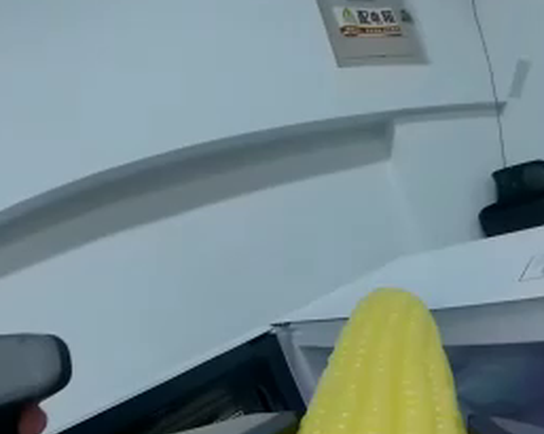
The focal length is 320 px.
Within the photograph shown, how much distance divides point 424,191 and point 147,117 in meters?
1.015

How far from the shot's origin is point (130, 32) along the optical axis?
108.8cm

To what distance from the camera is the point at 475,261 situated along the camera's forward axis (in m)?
0.272

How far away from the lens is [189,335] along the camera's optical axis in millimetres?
1095

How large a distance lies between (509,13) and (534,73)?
33.7 centimetres

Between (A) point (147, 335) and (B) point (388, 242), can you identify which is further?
(B) point (388, 242)

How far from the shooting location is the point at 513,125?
121.8 cm

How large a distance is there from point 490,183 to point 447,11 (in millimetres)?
871

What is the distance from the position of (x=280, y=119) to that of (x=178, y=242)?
533 millimetres

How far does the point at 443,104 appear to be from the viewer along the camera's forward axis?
1.179 m

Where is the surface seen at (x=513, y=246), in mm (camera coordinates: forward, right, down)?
(263, 244, 25)

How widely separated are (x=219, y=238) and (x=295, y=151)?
424 mm

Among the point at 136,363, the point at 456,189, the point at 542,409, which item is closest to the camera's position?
the point at 542,409

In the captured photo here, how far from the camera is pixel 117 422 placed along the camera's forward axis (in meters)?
0.243

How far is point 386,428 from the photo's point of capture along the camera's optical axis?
0.069m

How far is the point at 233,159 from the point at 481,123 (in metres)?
1.085

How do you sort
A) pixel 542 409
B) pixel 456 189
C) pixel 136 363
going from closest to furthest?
pixel 542 409 → pixel 136 363 → pixel 456 189

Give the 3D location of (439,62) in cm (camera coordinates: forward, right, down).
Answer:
(121.3, 67.4, -70.5)

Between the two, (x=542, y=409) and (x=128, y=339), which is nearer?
(x=542, y=409)

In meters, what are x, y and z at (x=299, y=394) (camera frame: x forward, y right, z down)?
(0.320, 0.021, 0.193)

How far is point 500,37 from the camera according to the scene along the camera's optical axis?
3.914ft

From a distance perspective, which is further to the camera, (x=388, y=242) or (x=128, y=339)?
(x=388, y=242)

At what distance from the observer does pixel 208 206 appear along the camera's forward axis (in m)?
1.173
